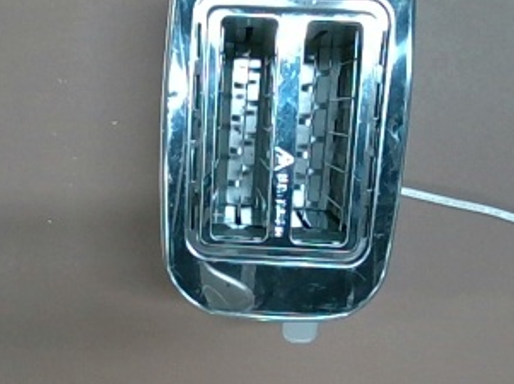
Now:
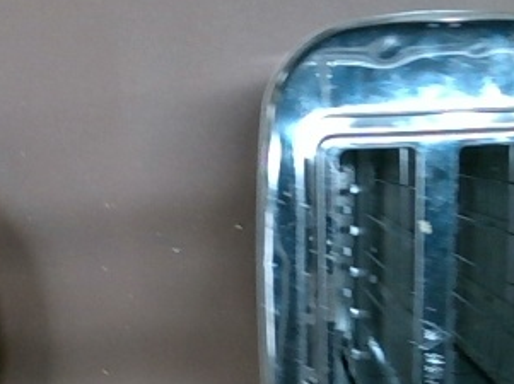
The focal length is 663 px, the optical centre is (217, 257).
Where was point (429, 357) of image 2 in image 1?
[279, 176]
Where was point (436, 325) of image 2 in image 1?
[284, 151]
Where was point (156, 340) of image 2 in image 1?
[93, 197]
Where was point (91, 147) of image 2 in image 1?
[50, 31]
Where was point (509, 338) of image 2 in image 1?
[344, 176]
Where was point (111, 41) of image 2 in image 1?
out of view
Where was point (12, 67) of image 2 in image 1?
out of view
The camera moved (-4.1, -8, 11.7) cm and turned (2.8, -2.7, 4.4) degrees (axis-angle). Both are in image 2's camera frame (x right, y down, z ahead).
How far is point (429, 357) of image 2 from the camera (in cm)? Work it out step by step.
Same point in image 1: (279, 176)
Lens distortion: small
Corrected for the turn = (279, 176) rotated by (-2.8, 2.7, -4.4) degrees = (305, 203)
Disparity in y = 203 − 357 = -154 px
Pixels from centre = 203 − 257 = -54 px
Depth = (focal length × move down − pixels from centre × move ahead) ÷ disparity = (663 × (-8) − (-54) × 11.7) ÷ (-154) = (-5304 − (-631.8)) ÷ (-154) = -4672.2 ÷ (-154) = 30.3 cm
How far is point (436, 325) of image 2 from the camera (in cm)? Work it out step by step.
Same point in image 1: (284, 151)
Lens distortion: small
Corrected for the turn = (284, 151) rotated by (-2.8, 2.7, -4.4) degrees = (308, 177)
Disparity in y = 177 − 325 = -148 px
Pixels from centre = 177 − 257 = -80 px
Depth = (focal length × move down − pixels from centre × move ahead) ÷ disparity = (663 × (-8) − (-80) × 11.7) ÷ (-148) = (-5304 − (-936)) ÷ (-148) = -4368 ÷ (-148) = 29.5 cm
